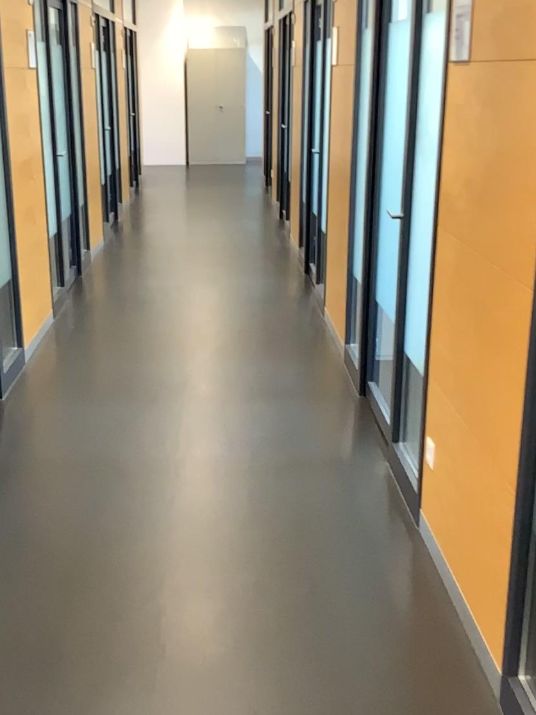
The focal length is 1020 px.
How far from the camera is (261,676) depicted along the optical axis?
8.97 feet

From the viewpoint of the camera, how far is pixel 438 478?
3.32m

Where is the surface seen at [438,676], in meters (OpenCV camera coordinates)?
(0.46, 0.85, 2.74)

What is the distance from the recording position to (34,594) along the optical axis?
3.14 metres

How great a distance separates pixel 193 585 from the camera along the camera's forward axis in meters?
3.21

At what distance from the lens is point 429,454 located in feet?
11.1

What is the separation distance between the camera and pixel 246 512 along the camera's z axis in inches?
148

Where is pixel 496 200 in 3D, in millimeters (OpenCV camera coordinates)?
(604, -415, 2760)

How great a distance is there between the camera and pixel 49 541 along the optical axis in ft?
11.5

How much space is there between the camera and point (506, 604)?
2647mm

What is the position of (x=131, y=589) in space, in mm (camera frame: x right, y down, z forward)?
(-430, 730, 3175)

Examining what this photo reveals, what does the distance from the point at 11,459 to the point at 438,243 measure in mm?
2020

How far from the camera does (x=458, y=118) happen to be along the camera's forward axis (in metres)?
3.14
